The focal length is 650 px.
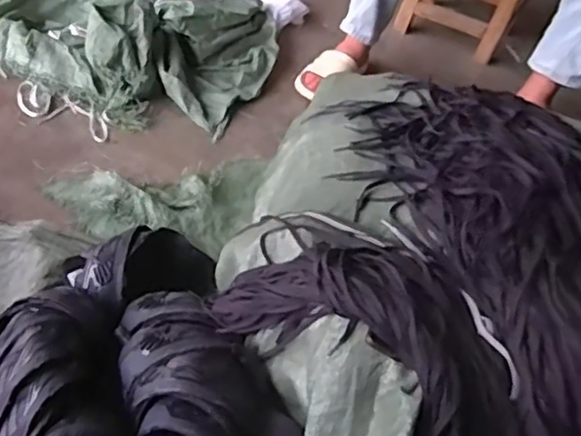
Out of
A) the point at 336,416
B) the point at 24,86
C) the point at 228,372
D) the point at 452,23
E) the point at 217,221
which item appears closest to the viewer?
the point at 336,416

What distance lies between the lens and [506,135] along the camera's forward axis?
3.416ft

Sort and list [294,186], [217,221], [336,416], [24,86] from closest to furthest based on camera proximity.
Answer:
[336,416]
[294,186]
[217,221]
[24,86]

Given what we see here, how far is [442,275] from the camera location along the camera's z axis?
0.90 m

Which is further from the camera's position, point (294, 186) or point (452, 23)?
point (452, 23)

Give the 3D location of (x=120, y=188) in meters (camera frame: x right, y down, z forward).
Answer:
(-0.332, -0.057, 1.223)

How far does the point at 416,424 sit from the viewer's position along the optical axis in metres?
0.74

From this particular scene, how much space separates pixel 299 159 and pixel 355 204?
0.15m

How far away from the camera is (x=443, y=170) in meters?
0.97

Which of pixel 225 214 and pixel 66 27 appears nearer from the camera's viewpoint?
pixel 225 214

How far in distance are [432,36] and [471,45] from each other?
114 mm

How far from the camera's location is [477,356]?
2.518 feet

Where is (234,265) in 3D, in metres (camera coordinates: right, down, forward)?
(-0.084, 0.067, 0.930)

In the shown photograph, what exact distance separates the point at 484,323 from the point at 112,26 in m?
1.03

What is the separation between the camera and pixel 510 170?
95.5 centimetres

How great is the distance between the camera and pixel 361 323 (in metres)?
0.80

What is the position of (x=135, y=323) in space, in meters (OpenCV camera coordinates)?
(-0.228, 0.155, 0.922)

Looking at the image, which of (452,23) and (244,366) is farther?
(452,23)

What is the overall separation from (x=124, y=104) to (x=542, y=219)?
936mm

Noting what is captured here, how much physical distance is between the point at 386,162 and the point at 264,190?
0.21 meters

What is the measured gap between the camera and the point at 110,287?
0.97 m

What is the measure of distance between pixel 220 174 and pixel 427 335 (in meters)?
0.73

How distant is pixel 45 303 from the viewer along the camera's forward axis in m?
0.88
